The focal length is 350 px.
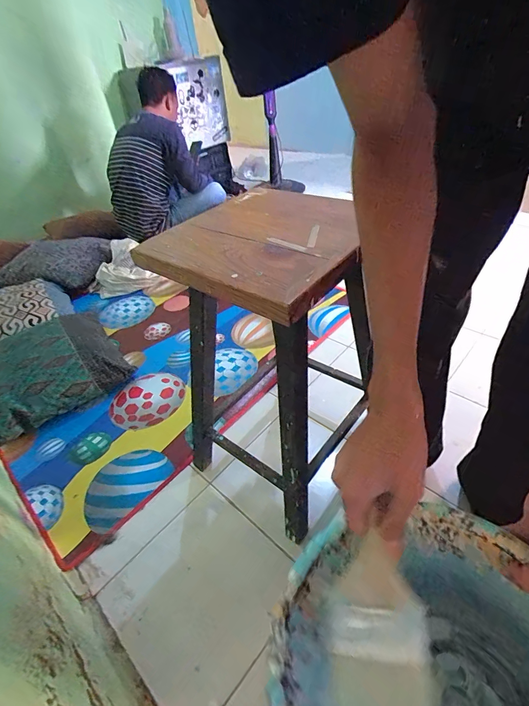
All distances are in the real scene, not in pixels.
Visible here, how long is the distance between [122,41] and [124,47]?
0.033m

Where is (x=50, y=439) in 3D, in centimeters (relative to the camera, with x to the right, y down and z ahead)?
(-57.9, 23.5, 94.7)

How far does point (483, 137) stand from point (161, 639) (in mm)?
857

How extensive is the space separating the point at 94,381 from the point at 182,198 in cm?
115.0

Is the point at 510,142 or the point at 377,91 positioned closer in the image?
the point at 377,91

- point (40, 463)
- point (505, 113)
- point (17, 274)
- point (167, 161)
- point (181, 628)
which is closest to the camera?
point (505, 113)

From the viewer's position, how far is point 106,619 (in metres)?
0.633

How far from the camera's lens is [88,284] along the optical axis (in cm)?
152.6

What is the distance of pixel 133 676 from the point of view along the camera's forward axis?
1.860 ft

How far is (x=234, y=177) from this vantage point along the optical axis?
95.34 inches

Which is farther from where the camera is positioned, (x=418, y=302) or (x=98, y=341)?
(x=98, y=341)

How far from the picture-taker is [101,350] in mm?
1165

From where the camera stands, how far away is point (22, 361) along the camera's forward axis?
1.031 metres

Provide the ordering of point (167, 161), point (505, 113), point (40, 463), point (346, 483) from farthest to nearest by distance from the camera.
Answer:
point (167, 161), point (40, 463), point (505, 113), point (346, 483)

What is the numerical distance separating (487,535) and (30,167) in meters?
2.106

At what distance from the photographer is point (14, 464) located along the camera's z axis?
0.890 meters

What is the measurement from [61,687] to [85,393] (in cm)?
74.4

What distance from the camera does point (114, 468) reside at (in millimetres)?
852

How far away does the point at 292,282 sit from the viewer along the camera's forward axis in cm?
39.8

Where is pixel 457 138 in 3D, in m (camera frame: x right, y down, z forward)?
(0.201, -0.224, 0.364)

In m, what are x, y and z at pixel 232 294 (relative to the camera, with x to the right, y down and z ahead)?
(-0.037, -0.068, 0.406)

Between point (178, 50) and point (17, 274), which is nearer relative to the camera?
point (17, 274)

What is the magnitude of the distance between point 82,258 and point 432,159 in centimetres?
161.8
